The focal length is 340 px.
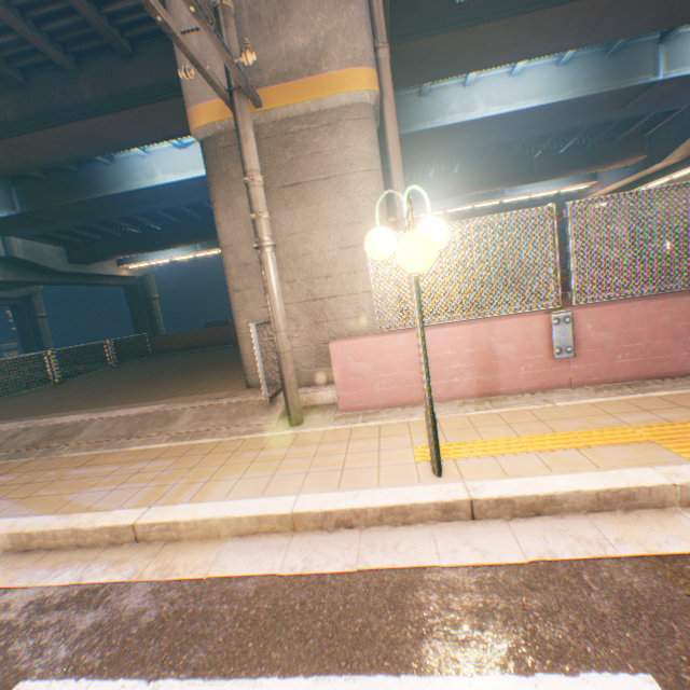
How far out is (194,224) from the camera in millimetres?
27078

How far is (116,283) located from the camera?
1394 inches

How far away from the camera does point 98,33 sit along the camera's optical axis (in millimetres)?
9258

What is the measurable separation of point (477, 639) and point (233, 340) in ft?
51.2

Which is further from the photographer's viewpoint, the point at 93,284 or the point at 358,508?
the point at 93,284

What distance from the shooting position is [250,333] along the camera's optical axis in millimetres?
6324

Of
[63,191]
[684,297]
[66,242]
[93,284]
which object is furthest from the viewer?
[93,284]

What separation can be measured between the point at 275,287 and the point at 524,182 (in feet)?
90.2

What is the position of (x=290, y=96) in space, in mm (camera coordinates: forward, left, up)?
(5574, 880, 4015)

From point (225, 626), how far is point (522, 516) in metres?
2.11

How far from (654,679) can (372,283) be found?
372cm

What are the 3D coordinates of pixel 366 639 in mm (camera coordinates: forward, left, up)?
(1843, -112, -1575)

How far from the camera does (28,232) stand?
24969 mm

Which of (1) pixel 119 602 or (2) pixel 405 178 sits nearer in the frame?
(1) pixel 119 602

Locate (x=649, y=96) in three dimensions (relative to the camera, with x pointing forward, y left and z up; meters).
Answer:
(14.23, -12.57, 10.25)

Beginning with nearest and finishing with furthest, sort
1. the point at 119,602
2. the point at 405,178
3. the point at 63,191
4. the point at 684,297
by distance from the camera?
the point at 119,602
the point at 684,297
the point at 63,191
the point at 405,178

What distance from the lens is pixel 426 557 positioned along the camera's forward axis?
2318 mm

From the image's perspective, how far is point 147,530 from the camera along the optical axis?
9.52 feet

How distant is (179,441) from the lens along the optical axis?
4.73 meters

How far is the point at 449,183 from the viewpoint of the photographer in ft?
80.9

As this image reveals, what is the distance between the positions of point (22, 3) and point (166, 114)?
337cm

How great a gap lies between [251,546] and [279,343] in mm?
2348
